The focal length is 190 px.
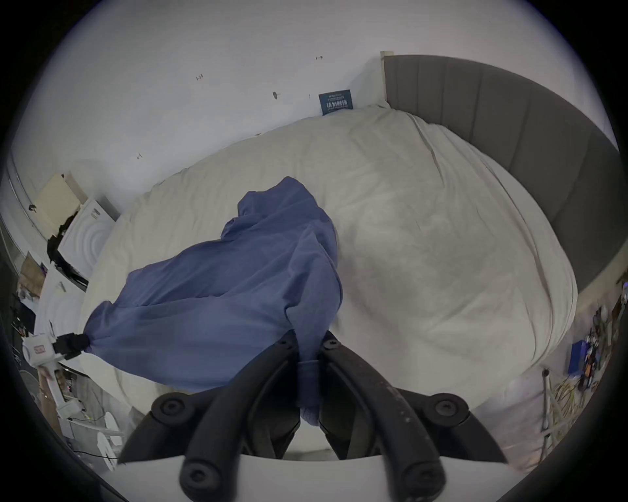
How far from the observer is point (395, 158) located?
40.8cm

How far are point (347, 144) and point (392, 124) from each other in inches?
9.22

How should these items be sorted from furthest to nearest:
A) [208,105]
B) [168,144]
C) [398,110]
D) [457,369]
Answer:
[168,144], [208,105], [398,110], [457,369]

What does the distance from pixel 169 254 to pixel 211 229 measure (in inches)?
5.96

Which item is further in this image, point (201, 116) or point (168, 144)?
point (168, 144)

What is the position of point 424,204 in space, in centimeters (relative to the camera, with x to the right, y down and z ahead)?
(21.4, -9.2, 31.2)

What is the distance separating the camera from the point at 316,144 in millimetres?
544

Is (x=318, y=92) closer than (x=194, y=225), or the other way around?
(x=194, y=225)

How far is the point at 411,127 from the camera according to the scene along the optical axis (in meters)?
0.487

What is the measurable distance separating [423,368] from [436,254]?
0.573 ft

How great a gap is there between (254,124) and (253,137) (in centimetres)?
10.1

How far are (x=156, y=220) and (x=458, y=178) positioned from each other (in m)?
0.984

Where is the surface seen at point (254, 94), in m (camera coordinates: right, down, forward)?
(-0.310, -0.816, 0.702)

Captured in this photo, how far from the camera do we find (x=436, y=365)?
0.575 ft

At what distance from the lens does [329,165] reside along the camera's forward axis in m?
0.447

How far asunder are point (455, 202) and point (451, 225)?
67 millimetres

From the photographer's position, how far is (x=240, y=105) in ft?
2.401

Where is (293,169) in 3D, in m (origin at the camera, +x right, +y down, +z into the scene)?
(-0.056, -0.224, 0.475)

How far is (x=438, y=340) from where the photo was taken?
0.633 ft

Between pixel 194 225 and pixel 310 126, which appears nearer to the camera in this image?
pixel 194 225

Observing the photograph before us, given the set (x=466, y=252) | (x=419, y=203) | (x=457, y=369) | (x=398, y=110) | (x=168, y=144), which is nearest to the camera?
(x=457, y=369)

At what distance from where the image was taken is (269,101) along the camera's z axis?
29.58 inches

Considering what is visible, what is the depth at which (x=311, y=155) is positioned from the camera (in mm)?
504
